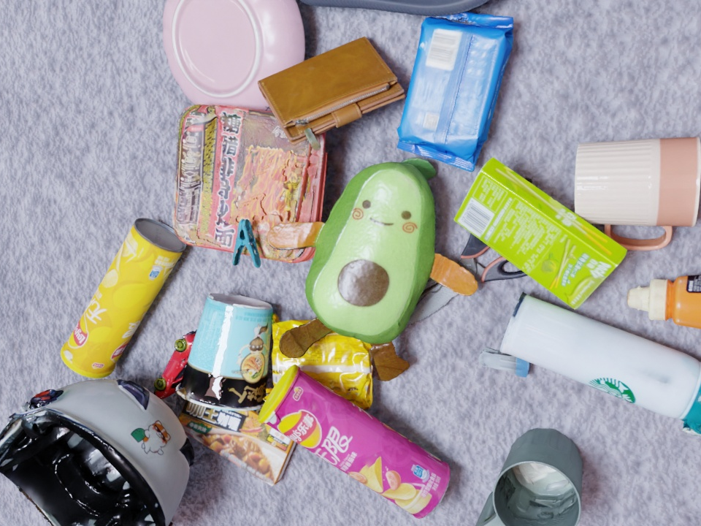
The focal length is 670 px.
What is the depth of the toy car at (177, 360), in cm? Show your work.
Edge pixels: (193, 331), (159, 397)
True size: about 9.5 cm
Apparent size = sqrt((193 - 159)^2 + (397 - 331)^2) = 74 px
Depth = focal length * true size / apparent size = 670 * 9.5 / 74 = 86.0 cm
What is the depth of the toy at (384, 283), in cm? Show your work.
Edge pixels: (384, 162), (382, 380)
True size: about 23.0 cm
Apparent size = sqrt((384 - 382)^2 + (380 - 162)^2) = 218 px
Depth = focal length * true size / apparent size = 670 * 23.0 / 218 = 70.7 cm
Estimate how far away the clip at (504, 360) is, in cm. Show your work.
Edge pixels: (479, 355), (529, 369)
True size: about 5.6 cm
Apparent size = sqrt((529 - 479)^2 + (369 - 355)^2) = 52 px
Depth = focal length * true size / apparent size = 670 * 5.6 / 52 = 72.2 cm
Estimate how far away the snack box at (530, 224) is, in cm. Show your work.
Edge pixels: (471, 187), (603, 282)
True size: about 16.0 cm
Apparent size = sqrt((603 - 471)^2 + (282 - 187)^2) = 163 px
Depth = focal length * true size / apparent size = 670 * 16.0 / 163 = 65.8 cm
